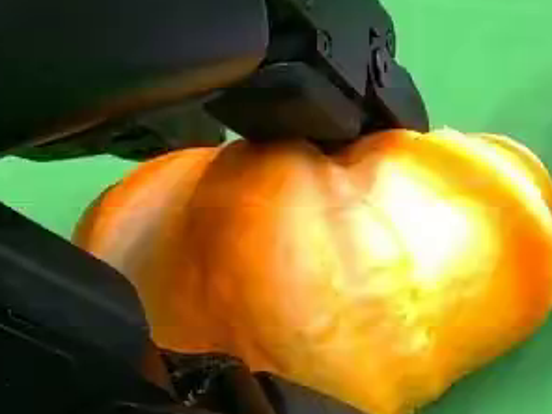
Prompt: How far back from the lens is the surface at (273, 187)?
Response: About 12.6 centimeters.

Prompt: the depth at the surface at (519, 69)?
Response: About 26.2 centimeters.

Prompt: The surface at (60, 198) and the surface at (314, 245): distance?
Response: About 14.3 centimeters.

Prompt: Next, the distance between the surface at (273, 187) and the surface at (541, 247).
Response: About 5.1 centimeters.

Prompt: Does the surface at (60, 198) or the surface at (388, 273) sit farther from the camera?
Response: The surface at (60, 198).

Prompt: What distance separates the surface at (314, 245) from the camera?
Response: About 12.2 centimeters.

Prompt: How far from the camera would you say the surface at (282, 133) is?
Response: About 13.0 centimeters.

